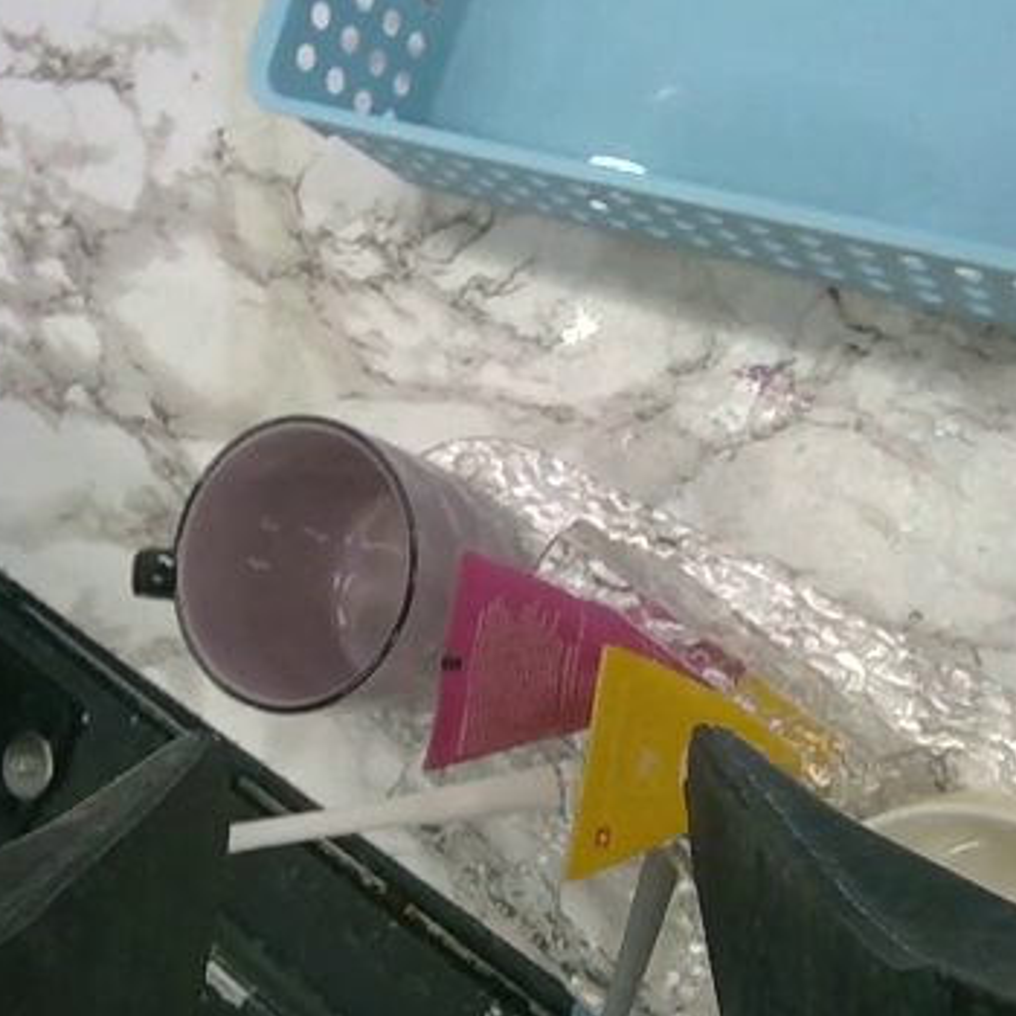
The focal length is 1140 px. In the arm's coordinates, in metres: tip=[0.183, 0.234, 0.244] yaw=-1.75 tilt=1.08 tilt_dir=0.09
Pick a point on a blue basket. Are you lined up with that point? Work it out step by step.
Blue basket: at (1008, 114)
Going straight down, the gripper lands at: (672, 763)
Offset right in the picture ≈ 0.071 m
Offset up in the picture ≈ 0.194 m
Picture right, in the arm's axes = (cos(yaw), sin(yaw)) = (cos(-1.75), sin(-1.75)) = (-0.178, -0.984)
Picture up, in the arm's axes = (-sin(yaw), cos(yaw)) = (0.984, -0.178)
Move = offset right × picture right + offset up × picture up = 0.071 × (-0.178, -0.984) + 0.194 × (0.984, -0.178) = (0.178, -0.104) m
Target = tip + move = (0.183, 0.234) + (0.178, -0.104) = (0.361, 0.130) m
Length of the move = √(0.178² + (-0.104)²) = 0.206 m
Lined up (within 0.02 m)? 0.206 ≥ 0.02, so no
